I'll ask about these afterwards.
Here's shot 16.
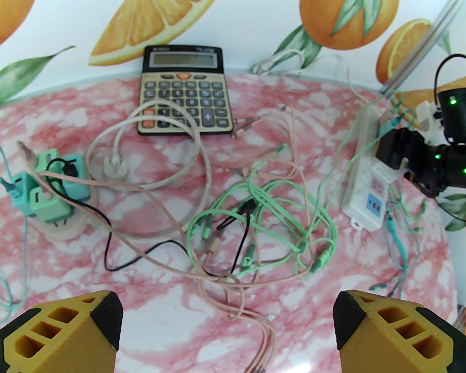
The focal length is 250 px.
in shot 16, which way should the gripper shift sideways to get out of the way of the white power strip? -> left
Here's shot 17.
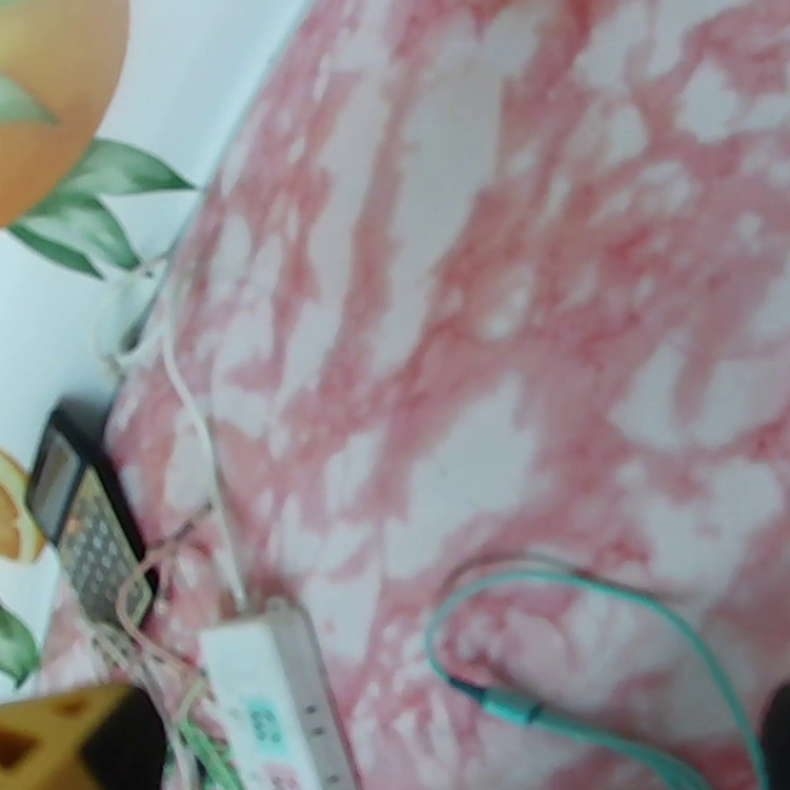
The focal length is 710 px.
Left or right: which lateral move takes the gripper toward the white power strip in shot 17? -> left
